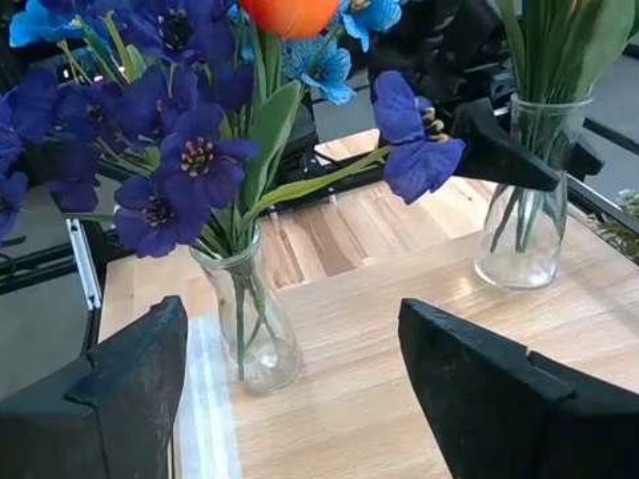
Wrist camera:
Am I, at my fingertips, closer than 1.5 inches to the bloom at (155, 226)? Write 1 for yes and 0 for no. 0
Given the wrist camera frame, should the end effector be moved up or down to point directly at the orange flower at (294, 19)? up
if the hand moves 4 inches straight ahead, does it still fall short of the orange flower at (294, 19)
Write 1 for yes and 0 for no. 0
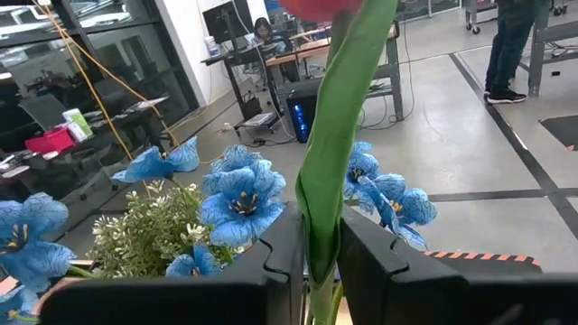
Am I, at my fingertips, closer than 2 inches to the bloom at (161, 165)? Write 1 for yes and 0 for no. 0
